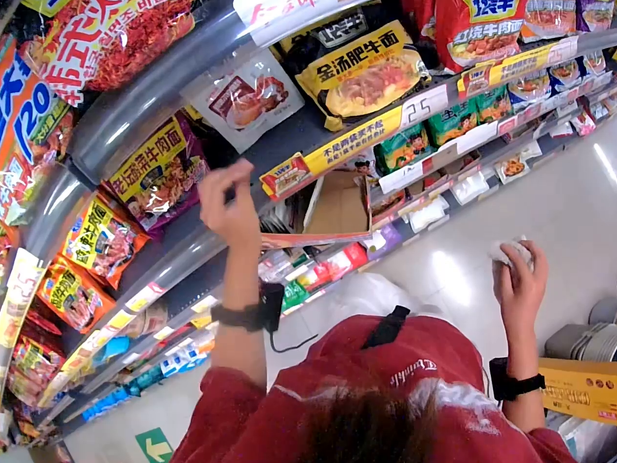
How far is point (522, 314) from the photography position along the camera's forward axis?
314 mm

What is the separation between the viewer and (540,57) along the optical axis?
1.094ft

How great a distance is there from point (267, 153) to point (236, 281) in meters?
0.189

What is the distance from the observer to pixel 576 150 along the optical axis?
960mm

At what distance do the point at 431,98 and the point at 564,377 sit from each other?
38.72 inches

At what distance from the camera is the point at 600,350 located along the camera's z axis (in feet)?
1.831

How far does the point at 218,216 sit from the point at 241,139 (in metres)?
0.160

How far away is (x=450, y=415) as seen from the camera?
18.4 cm

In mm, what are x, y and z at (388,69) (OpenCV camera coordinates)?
(93, -212, 337)

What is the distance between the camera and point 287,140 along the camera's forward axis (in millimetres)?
422

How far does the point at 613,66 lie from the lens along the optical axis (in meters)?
0.467

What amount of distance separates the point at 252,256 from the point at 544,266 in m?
0.393

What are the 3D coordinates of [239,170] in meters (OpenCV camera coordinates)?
(-0.077, -0.066, 0.319)

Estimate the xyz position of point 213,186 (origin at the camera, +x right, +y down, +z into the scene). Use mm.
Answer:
(-106, -49, 316)

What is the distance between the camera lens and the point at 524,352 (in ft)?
1.004

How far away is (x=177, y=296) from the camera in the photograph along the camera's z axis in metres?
0.725
